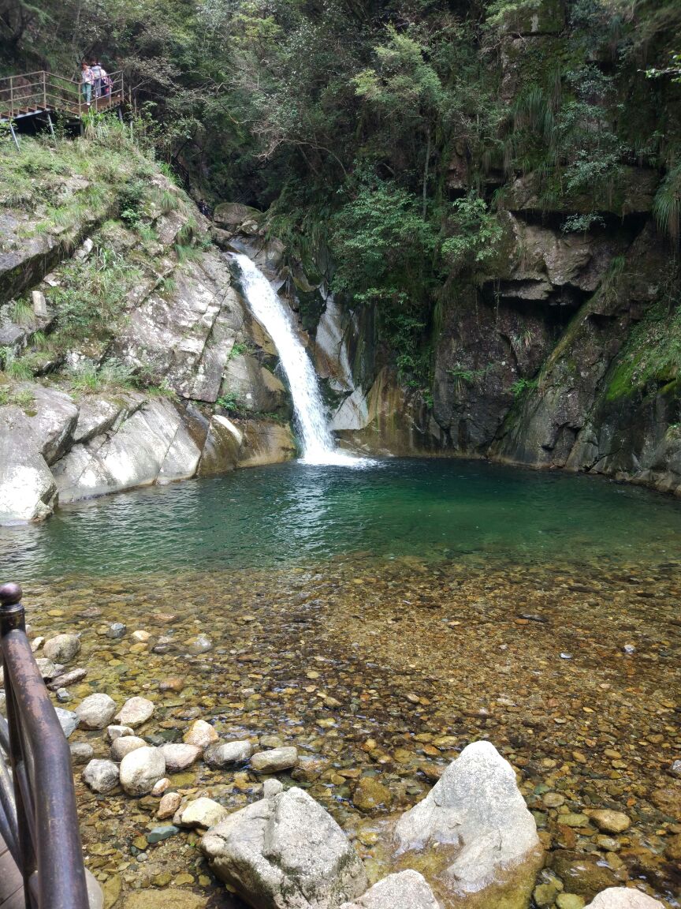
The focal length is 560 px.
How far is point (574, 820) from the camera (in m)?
2.713
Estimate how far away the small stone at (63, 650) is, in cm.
424.6
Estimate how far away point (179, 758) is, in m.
3.094
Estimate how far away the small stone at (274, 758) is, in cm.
308.0
